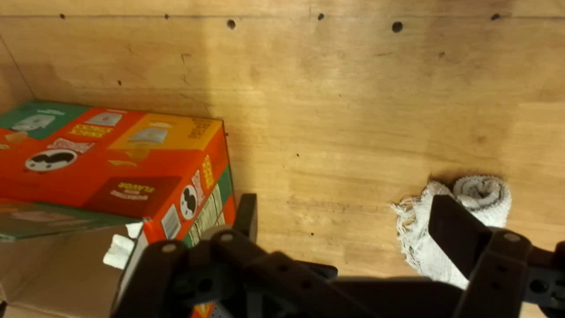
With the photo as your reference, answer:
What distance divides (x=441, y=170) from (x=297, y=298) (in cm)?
34.1

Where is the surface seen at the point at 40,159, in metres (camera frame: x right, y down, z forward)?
(-0.242, -0.002, 0.322)

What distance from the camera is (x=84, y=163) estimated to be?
31.7cm

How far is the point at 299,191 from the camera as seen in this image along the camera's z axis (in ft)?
1.447

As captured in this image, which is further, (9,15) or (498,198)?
(9,15)

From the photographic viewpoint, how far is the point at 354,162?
391 millimetres

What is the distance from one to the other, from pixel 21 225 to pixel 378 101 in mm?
323

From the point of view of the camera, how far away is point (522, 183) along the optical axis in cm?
35.7

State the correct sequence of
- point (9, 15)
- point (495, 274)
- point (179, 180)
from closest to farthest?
point (495, 274) → point (179, 180) → point (9, 15)

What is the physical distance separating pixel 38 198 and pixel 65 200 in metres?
0.024

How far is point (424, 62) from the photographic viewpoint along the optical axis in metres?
0.304

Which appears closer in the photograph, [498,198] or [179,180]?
[179,180]

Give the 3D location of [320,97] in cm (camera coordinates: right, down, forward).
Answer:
(3.9, -6.9, 35.0)

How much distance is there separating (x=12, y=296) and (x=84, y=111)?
271mm

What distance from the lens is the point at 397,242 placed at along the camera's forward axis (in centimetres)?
45.9

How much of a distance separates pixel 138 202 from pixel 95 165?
0.079 metres

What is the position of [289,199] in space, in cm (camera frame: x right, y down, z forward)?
(0.7, 5.5, 45.5)

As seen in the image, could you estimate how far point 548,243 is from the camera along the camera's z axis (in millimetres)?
397

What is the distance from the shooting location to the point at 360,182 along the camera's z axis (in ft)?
1.336

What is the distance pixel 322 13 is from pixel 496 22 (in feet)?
0.481

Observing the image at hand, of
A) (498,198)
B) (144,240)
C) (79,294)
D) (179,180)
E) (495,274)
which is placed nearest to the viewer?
(495,274)

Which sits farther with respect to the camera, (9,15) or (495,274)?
(9,15)

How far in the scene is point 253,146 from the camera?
1.348ft
